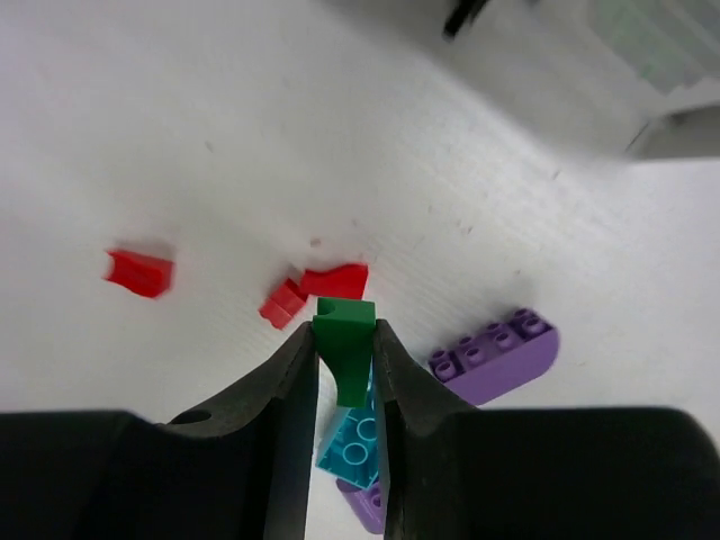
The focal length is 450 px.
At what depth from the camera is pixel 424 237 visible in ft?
0.757

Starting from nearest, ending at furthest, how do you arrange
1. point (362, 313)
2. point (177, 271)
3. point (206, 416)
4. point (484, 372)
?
point (206, 416)
point (362, 313)
point (484, 372)
point (177, 271)

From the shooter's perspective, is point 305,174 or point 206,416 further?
point 305,174

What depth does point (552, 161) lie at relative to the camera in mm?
223

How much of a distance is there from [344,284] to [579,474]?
0.624 feet

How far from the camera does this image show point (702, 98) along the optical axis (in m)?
0.164

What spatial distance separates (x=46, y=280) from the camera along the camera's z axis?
234mm

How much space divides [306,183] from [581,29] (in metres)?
0.136

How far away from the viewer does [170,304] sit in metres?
0.237

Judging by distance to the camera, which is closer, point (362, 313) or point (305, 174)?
point (362, 313)

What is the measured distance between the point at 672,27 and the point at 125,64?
22.6 centimetres

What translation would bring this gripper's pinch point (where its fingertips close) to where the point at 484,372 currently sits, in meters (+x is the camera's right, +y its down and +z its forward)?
(0.064, 0.029, 0.064)

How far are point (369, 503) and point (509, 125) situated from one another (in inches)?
8.31

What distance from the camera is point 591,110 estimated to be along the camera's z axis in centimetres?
21.8

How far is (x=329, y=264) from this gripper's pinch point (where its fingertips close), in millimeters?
88

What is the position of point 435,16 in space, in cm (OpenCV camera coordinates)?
(3.5, -12.1, 20.8)

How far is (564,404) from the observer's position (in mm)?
252

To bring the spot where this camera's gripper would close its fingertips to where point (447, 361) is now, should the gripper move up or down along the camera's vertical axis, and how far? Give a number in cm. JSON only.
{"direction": "down", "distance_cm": 2.5}

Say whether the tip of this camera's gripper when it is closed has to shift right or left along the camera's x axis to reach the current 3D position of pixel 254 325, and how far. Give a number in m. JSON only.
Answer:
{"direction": "left", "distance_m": 0.053}

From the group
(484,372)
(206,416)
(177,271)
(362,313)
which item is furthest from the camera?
(177,271)

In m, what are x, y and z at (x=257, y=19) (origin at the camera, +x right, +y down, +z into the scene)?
(-0.050, -0.119, 0.208)

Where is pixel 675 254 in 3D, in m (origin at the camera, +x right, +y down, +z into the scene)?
(0.166, -0.010, 0.233)

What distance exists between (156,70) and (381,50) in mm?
109

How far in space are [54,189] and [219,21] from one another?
0.389 feet

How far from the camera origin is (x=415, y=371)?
9.8 centimetres

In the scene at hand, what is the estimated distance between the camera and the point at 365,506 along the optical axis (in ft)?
0.791
